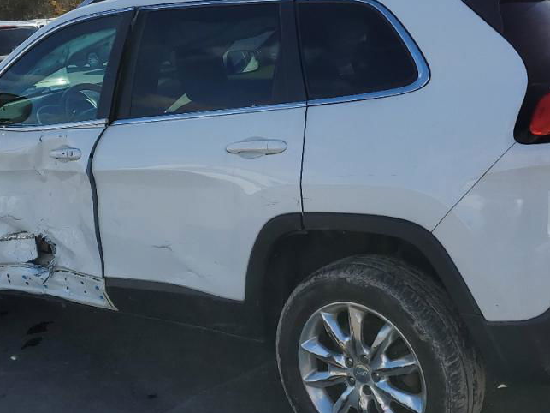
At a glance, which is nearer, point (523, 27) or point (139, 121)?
point (523, 27)

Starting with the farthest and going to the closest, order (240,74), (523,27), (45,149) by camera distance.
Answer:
(45,149) → (240,74) → (523,27)

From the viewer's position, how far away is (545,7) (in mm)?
2923

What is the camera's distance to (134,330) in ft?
16.5

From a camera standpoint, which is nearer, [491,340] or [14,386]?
[491,340]

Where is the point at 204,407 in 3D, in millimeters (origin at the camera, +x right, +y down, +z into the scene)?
(-322, 916, 4011)

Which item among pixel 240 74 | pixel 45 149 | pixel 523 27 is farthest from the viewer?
pixel 45 149

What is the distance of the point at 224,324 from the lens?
366 centimetres

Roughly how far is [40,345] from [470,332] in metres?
2.80

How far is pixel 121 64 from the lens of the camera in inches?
157

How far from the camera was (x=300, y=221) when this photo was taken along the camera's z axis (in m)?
3.21

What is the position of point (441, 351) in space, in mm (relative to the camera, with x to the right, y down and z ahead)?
(571, 496, 2956)

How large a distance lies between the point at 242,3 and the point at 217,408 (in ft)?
5.91

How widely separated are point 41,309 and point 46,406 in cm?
142

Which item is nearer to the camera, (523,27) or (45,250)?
(523,27)

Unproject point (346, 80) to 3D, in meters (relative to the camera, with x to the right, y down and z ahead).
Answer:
(0.26, -0.46, 3.15)

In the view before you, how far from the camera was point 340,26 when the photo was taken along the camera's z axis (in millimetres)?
3227

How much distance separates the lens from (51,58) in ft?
14.7

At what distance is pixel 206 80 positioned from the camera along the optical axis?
3642mm

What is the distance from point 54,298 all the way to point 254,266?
1457 millimetres

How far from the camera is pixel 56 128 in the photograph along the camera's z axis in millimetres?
4193

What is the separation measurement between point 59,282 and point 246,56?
159 centimetres

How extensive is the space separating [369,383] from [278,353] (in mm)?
416
